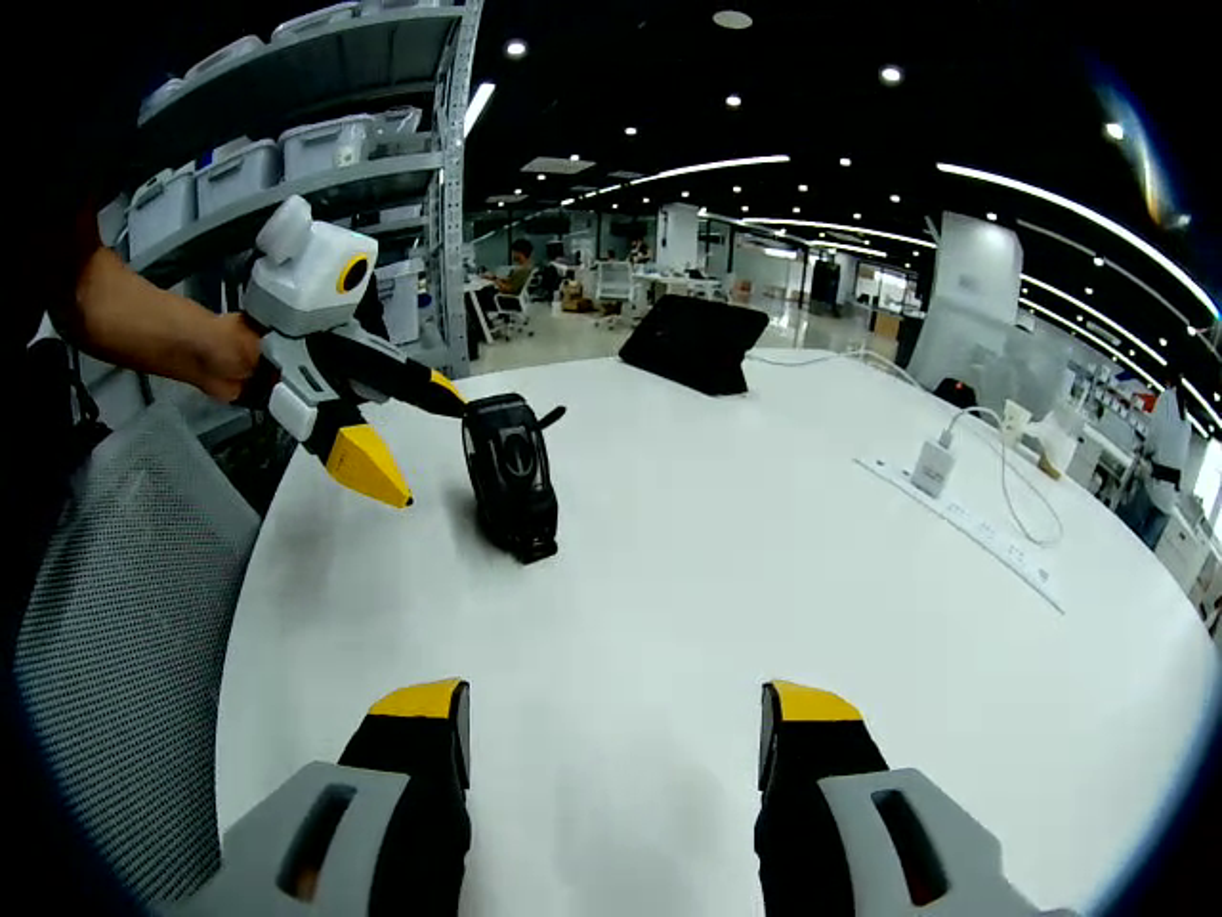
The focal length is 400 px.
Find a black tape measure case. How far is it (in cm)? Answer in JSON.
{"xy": [503, 430], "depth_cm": 23.2}
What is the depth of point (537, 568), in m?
0.243
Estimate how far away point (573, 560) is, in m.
0.250
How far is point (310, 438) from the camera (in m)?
0.147
